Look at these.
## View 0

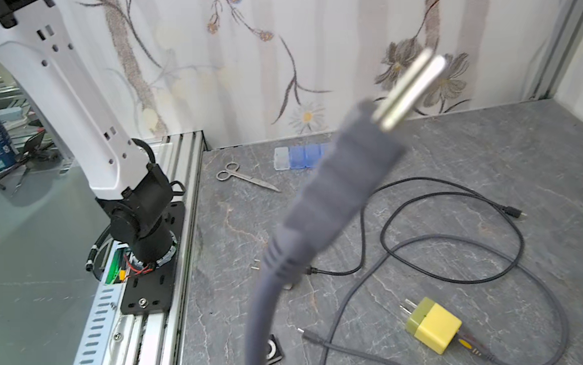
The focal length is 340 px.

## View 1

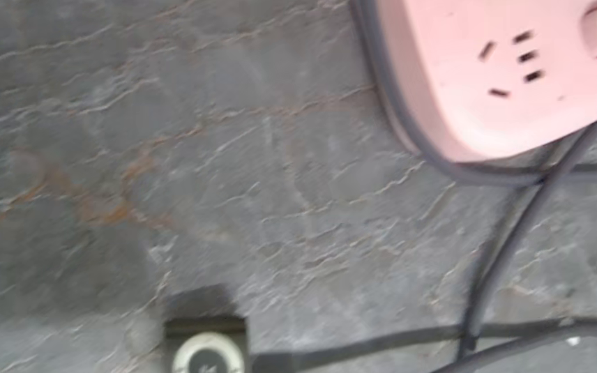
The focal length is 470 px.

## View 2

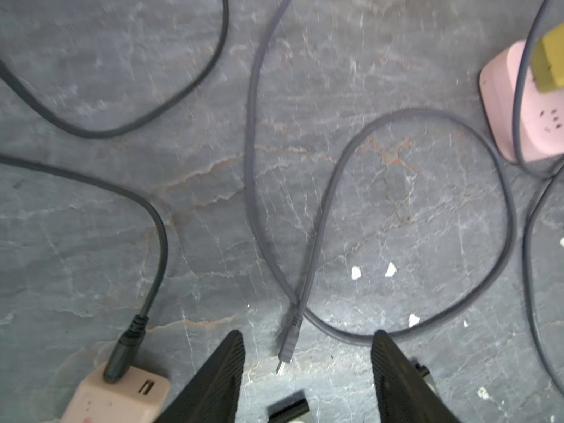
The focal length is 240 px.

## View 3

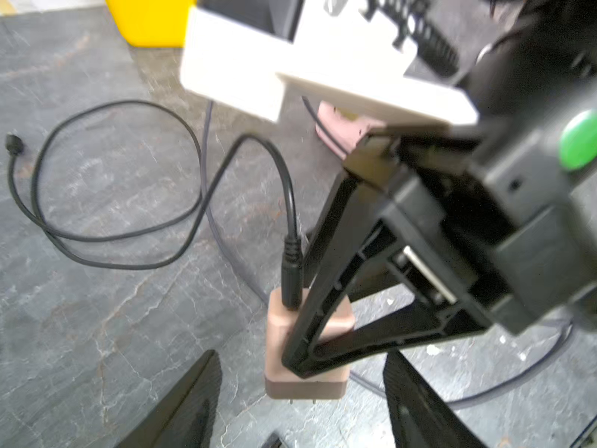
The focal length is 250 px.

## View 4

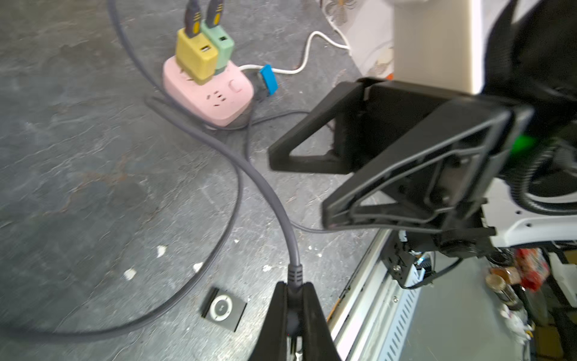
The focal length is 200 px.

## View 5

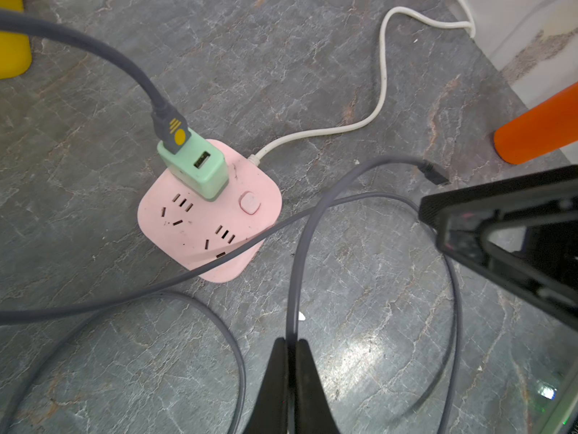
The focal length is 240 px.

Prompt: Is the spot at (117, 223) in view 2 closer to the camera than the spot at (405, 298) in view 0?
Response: yep

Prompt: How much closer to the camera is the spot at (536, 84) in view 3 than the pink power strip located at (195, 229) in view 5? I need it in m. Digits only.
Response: 0.122

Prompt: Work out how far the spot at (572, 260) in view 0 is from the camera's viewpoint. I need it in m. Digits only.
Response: 0.472

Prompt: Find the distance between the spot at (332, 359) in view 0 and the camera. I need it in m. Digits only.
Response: 0.392

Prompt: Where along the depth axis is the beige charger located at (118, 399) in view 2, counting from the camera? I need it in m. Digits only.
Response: 0.128

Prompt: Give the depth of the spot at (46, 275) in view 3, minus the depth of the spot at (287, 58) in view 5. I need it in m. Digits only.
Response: -0.066

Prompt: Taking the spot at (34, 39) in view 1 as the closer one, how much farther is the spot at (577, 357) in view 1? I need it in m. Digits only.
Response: 0.091

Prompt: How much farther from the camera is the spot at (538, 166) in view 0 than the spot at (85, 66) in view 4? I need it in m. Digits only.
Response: 0.379

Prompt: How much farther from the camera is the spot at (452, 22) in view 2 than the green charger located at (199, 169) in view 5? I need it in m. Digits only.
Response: 0.049

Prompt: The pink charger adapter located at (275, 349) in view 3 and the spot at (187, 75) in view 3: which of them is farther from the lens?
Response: pink charger adapter located at (275, 349) in view 3

